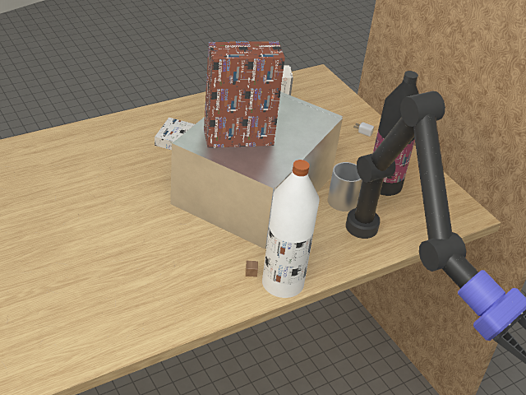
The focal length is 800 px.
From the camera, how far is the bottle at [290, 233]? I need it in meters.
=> 1.52 metres.
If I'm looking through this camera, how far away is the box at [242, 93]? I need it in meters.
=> 1.64 metres.
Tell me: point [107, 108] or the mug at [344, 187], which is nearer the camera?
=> The mug at [344, 187].
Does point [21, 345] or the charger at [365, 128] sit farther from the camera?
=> The charger at [365, 128].
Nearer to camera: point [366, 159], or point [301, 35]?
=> Point [366, 159].
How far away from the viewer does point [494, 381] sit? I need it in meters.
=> 2.65 metres.
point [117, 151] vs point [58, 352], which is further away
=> Point [117, 151].
